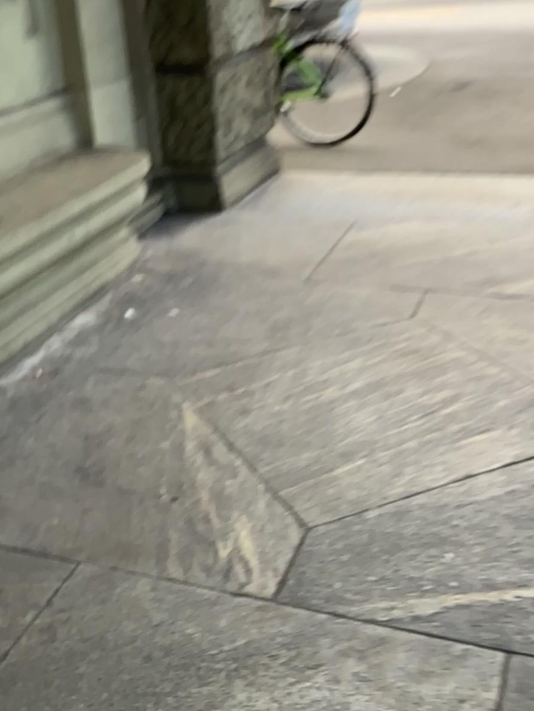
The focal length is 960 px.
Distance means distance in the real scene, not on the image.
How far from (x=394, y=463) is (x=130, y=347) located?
116 centimetres

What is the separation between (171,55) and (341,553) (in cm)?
316

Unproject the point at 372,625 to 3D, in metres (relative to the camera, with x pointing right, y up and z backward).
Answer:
(0.22, -0.57, -2.07)

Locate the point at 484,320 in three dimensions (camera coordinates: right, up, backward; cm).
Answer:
(77, 13, -346)

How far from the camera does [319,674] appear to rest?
1944 mm

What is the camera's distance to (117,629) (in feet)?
6.79

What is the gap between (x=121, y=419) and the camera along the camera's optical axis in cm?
291

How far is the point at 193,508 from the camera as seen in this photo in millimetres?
2474

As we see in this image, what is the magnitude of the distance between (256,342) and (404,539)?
1.21 m

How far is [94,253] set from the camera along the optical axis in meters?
3.78

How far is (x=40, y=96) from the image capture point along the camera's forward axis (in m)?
4.01

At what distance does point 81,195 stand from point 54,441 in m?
1.16

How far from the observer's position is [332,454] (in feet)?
8.81

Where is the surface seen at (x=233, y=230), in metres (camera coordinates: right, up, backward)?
(-0.16, 0.59, -4.52)

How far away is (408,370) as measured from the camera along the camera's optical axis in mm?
3132

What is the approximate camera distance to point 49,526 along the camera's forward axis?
2415 mm
